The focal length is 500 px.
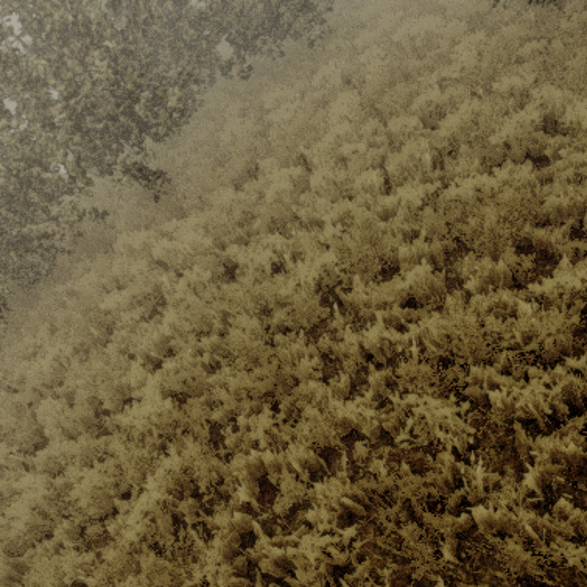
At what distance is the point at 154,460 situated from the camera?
5.05 m

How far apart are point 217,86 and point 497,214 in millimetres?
11216

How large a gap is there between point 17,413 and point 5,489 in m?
1.54

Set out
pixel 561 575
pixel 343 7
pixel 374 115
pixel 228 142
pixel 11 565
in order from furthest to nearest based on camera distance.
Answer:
pixel 343 7
pixel 228 142
pixel 374 115
pixel 11 565
pixel 561 575

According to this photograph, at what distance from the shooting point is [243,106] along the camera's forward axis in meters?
13.1

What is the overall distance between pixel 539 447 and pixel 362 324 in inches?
97.0

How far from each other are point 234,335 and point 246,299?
38.3 inches

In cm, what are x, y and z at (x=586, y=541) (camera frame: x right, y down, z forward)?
(198, 172, 360)

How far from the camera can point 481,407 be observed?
464 cm

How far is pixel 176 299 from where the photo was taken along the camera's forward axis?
24.2 ft

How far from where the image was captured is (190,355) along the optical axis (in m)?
6.40

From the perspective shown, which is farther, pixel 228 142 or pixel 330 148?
pixel 228 142

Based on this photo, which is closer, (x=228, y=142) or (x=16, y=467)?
(x=16, y=467)

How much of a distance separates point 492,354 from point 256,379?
2.31 m

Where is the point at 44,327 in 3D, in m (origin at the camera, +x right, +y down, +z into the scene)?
(-4.47, 0.62, 8.36)

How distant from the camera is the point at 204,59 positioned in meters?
12.2

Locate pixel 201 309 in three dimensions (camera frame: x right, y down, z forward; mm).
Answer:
(-1295, 232, 6750)

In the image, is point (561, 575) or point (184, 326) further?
point (184, 326)

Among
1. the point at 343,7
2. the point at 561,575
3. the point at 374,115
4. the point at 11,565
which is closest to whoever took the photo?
the point at 561,575

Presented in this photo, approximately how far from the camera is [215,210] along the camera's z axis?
835 centimetres

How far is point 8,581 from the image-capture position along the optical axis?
4.83 metres

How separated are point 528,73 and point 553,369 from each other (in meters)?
5.02

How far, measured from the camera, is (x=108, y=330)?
26.8ft
